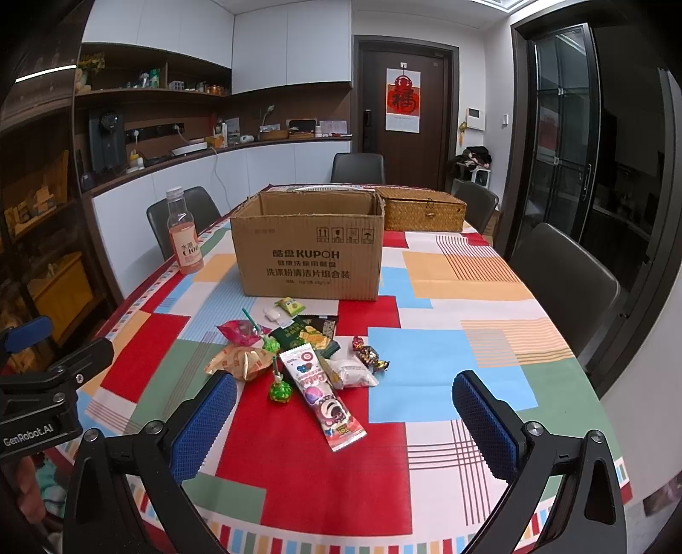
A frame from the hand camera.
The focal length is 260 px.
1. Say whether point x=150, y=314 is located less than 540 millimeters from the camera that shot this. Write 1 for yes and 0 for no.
1
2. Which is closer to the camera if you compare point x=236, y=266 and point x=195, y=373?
Point x=195, y=373
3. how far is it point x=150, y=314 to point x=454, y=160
2532 millimeters
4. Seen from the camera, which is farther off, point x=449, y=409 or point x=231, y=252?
Point x=231, y=252
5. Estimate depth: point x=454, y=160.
2084 millimeters
